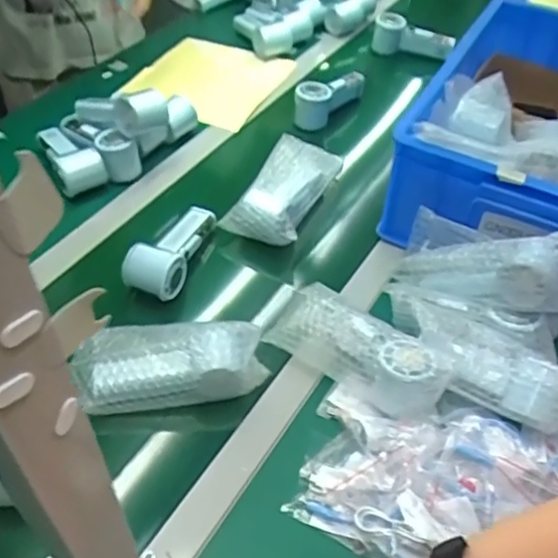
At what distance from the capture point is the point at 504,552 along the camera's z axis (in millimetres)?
381

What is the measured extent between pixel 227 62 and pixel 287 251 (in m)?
0.531

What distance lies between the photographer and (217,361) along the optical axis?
60.2cm

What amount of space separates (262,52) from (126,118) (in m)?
0.392

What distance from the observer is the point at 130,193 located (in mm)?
982

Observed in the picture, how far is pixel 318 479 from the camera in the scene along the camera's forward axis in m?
0.569

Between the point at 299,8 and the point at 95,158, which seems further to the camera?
the point at 299,8

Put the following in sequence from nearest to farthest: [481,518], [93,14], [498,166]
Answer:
[481,518], [498,166], [93,14]

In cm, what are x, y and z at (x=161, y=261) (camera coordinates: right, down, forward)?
(-13.6, -2.0, 70.6)

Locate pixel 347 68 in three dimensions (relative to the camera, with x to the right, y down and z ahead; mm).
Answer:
(146, -443, 1290)

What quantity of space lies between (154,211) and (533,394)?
2.204 ft

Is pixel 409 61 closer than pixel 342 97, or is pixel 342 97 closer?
pixel 342 97

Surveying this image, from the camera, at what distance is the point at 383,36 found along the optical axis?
3.761 feet

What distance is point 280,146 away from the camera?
859 mm

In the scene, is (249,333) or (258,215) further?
(258,215)

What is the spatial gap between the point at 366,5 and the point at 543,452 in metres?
0.845

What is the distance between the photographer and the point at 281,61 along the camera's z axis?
43.03 inches

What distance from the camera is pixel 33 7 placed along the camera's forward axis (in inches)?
41.31

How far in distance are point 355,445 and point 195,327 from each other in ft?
0.643

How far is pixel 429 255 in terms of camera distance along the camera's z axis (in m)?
0.699

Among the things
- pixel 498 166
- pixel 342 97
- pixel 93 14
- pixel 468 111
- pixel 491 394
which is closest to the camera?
pixel 491 394

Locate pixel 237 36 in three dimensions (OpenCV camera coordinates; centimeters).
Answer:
(-7.8, -45.3, 114.3)

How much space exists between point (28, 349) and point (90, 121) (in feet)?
2.342
